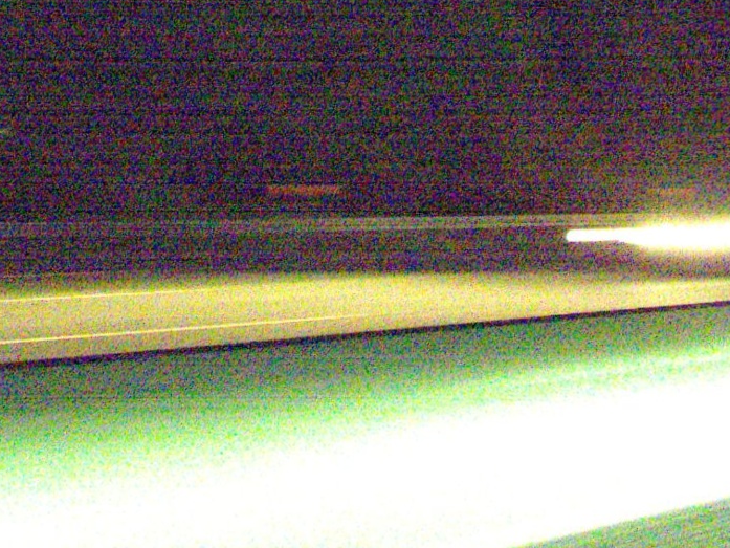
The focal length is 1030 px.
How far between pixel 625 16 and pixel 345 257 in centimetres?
2926

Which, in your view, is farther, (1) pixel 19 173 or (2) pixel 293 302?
(1) pixel 19 173

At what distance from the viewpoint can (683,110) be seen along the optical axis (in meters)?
43.2

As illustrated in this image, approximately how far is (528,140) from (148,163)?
12475mm

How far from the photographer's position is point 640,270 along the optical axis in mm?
18099

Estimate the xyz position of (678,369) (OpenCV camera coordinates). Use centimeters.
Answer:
(145, 41, 515)

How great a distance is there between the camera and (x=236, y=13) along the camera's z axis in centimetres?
2503

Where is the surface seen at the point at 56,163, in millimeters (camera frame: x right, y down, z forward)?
(-7185, -2416, 23198)

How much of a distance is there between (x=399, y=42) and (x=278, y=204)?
5.51 meters

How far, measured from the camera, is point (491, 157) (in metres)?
31.6

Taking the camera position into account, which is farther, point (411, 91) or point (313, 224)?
point (411, 91)

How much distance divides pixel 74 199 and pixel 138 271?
6.73 meters

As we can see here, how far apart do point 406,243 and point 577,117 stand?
12150mm

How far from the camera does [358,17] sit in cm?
2832

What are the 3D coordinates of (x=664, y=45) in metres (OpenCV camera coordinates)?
(13.53, -10.11, 48.43)

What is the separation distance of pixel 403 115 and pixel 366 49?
2790 millimetres

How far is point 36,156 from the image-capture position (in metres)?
23.1

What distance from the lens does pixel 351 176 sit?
32.1 meters

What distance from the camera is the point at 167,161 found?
26.5 meters

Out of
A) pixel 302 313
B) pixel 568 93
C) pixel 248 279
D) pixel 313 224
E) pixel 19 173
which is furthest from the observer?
pixel 568 93

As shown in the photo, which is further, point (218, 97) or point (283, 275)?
point (218, 97)

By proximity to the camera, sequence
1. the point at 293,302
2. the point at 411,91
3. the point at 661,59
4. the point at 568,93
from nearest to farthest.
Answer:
the point at 293,302 < the point at 411,91 < the point at 568,93 < the point at 661,59

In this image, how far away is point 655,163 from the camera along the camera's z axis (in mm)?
38886
